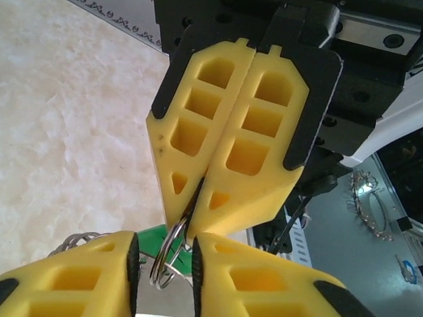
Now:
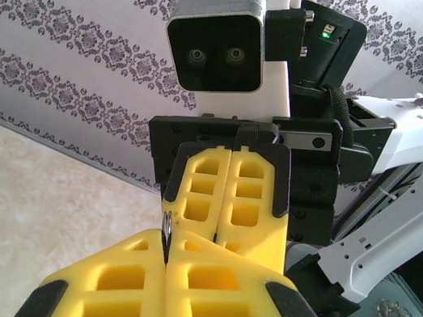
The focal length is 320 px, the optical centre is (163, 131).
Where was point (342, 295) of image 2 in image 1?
[340, 162]
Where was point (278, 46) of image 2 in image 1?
moved
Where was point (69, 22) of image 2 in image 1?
out of view
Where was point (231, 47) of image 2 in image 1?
moved
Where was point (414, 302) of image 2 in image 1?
[381, 173]
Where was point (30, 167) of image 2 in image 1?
[20, 5]
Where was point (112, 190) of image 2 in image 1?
[114, 41]
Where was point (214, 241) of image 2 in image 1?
moved
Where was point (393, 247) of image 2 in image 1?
[407, 120]
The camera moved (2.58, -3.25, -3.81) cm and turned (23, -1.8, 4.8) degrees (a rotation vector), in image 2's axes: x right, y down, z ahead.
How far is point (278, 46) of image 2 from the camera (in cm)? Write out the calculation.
Same point in image 1: it moved, so can't triangulate
Depth by eye ≈ 14.2 cm
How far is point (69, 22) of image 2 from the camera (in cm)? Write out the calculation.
Same point in image 1: out of view, so can't triangulate
Depth by eye ≈ 60.7 cm
